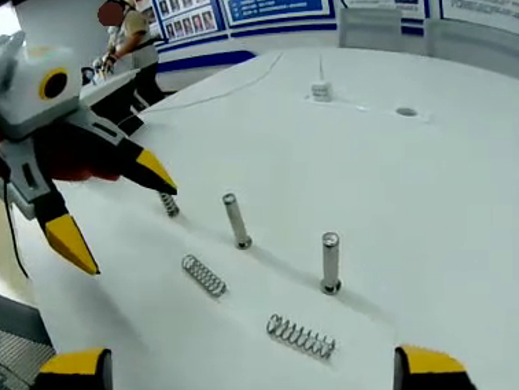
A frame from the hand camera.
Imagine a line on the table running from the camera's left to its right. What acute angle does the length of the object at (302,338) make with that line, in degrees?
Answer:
About 34 degrees.
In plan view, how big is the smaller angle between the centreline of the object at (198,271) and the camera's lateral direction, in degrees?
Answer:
About 46 degrees.
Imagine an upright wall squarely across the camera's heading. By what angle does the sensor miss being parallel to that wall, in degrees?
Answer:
About 36 degrees.
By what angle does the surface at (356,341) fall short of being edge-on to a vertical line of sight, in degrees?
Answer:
About 90 degrees.
